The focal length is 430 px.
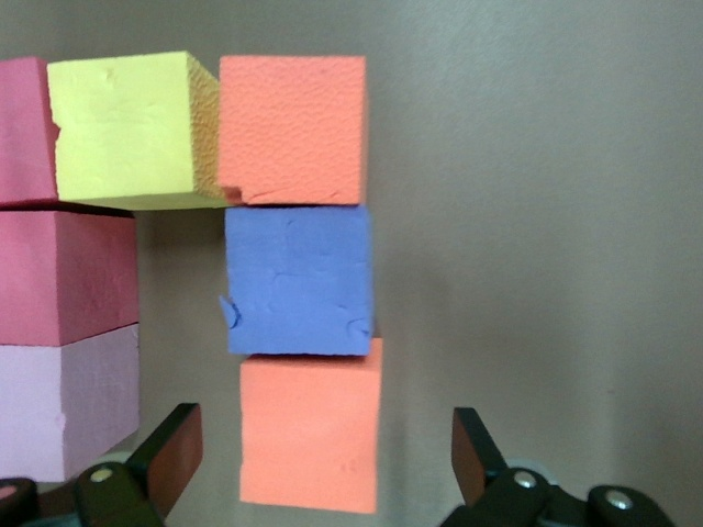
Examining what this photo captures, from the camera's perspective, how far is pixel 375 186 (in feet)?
0.746

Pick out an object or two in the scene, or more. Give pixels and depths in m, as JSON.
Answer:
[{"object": "end orange cube", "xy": [311, 439], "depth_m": 0.176}, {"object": "purple cube", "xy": [297, 280], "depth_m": 0.174}]

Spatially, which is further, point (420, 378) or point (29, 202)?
point (420, 378)

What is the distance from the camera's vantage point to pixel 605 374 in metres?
0.223

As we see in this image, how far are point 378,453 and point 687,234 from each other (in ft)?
0.652

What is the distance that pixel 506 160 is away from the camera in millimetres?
222

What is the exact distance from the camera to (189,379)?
240 mm

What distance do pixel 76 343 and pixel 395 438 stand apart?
0.166 metres

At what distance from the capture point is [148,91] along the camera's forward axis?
0.174 m

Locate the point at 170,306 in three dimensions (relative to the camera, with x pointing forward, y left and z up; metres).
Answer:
(0.239, 0.104, -0.022)

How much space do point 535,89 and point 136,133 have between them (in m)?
0.192

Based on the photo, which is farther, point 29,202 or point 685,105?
point 685,105

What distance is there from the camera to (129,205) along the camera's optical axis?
20.0 centimetres

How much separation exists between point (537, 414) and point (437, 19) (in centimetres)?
21.6

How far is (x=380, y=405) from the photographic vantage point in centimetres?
23.3

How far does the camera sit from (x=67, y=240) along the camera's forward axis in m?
0.187

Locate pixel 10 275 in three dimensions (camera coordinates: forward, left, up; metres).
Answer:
(0.182, 0.148, -0.003)

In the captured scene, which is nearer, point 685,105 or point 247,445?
point 247,445
